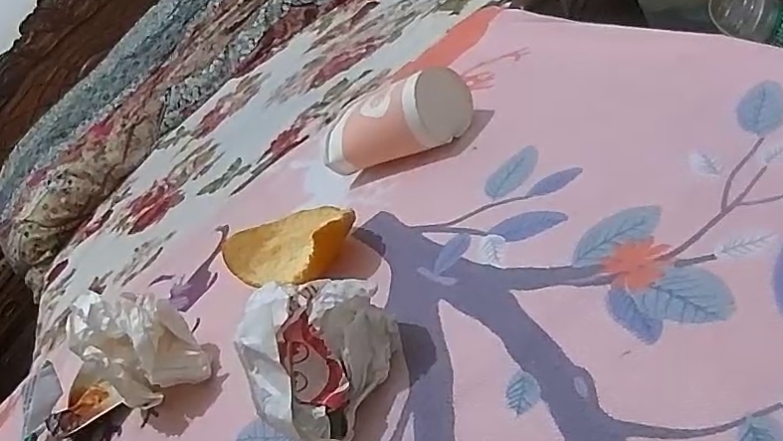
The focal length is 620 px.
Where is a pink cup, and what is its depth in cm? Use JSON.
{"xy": [403, 124], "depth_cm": 36.4}
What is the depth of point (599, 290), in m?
0.226
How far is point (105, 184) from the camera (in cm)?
132.0
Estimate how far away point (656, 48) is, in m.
0.326
